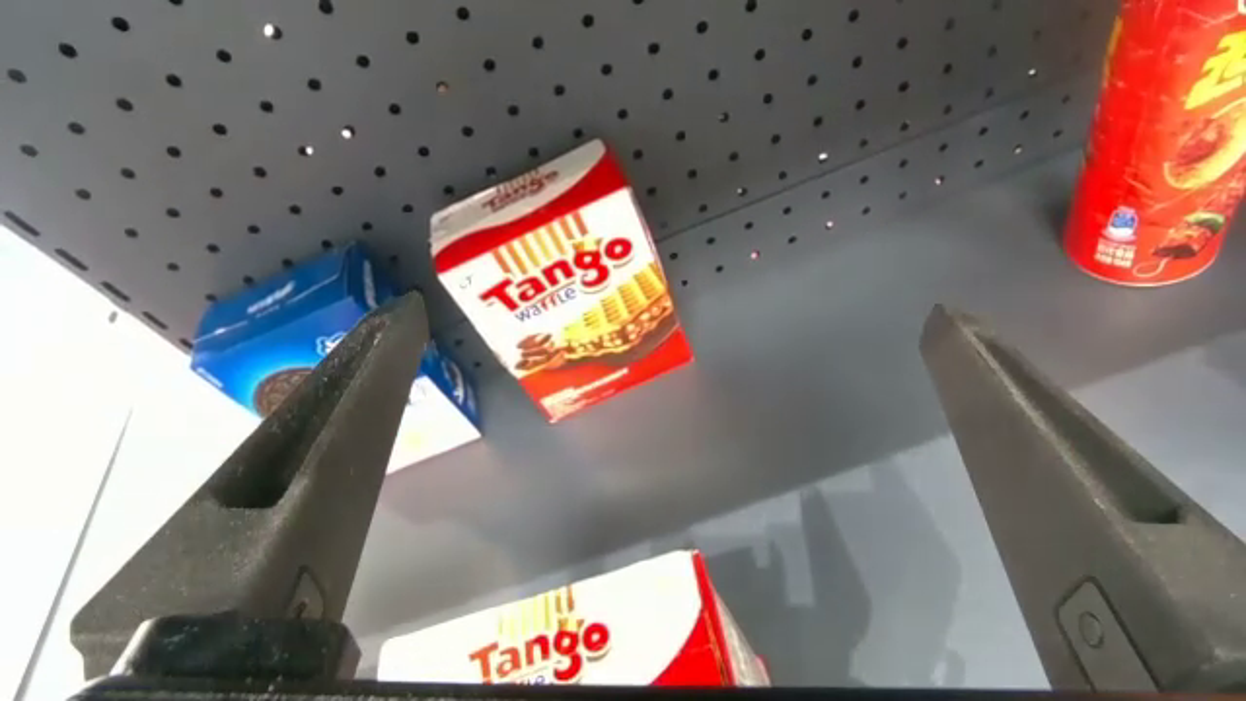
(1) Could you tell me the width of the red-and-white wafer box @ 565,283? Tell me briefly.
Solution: About 10.3 centimeters across.
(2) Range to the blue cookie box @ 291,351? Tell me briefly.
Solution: Roughly 33.2 centimeters from the viewpoint.
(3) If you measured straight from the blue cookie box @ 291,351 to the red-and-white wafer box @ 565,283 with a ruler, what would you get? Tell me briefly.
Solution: I'd say 14.8 centimeters.
